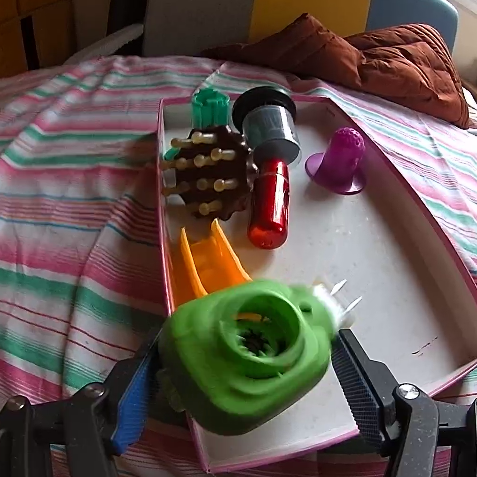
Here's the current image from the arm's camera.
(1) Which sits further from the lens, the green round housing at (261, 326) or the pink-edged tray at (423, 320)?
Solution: The pink-edged tray, it's more distant.
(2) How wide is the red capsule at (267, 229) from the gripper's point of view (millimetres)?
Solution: Close to 24 mm.
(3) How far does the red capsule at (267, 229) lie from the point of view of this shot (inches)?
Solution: Roughly 6.8 in from the viewpoint.
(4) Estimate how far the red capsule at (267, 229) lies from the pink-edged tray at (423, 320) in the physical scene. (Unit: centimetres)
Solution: Straight line: 12.4 cm.
